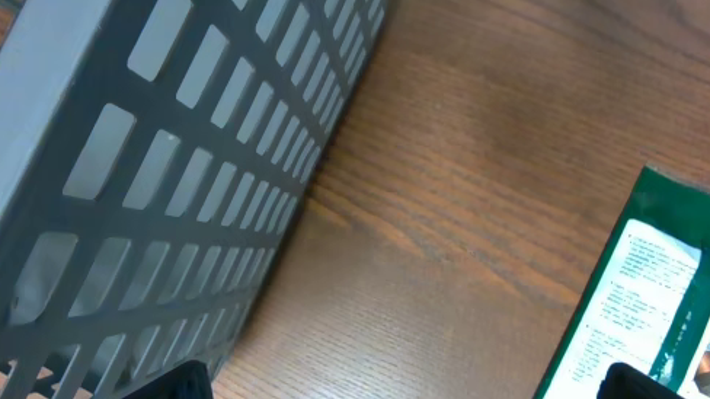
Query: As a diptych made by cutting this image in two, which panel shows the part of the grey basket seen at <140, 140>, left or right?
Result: Left
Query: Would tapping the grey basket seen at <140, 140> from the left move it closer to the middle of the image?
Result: Yes
